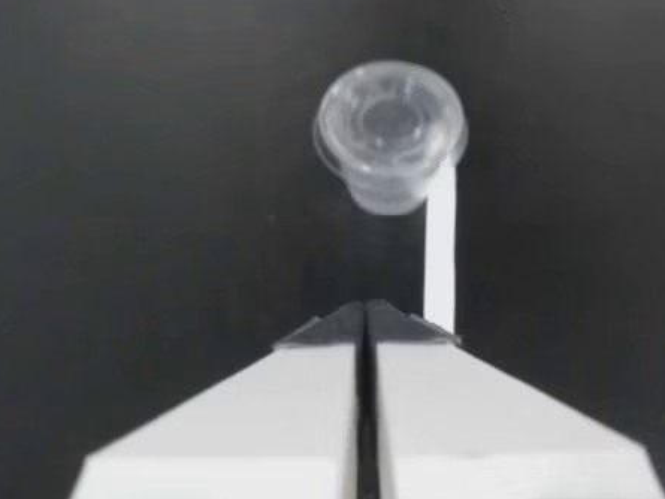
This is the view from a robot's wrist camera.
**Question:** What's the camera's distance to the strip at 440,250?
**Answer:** Around 297 mm.

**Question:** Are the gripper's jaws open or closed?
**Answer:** Closed or nearly closed

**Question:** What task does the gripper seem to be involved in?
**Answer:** Possibly reaching for a small container

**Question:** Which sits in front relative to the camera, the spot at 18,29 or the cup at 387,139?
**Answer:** Pretty sure it's the cup at 387,139.

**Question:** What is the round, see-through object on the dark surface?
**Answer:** It is a small clear plastic cup or container.

